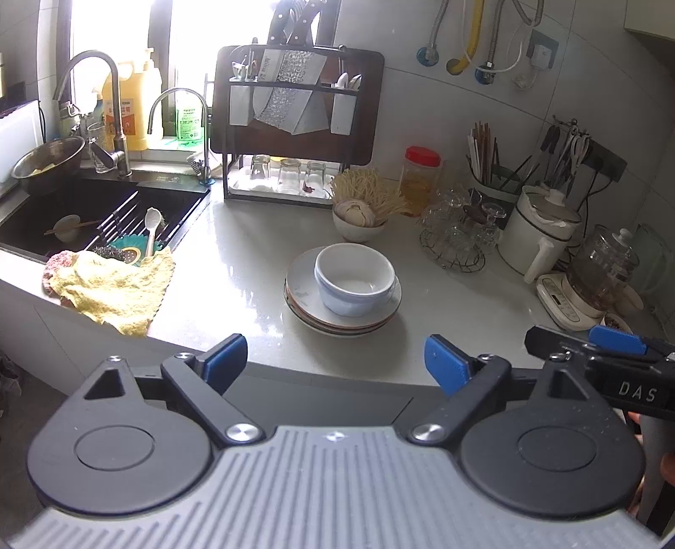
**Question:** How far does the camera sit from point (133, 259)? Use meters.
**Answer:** 0.632

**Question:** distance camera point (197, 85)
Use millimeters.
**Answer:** 806

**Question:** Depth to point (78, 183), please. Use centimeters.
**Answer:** 74.9

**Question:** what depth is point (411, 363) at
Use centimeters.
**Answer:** 46.8

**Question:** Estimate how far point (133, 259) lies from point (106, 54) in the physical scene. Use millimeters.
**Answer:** 558

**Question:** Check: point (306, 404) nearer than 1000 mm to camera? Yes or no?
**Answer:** Yes.

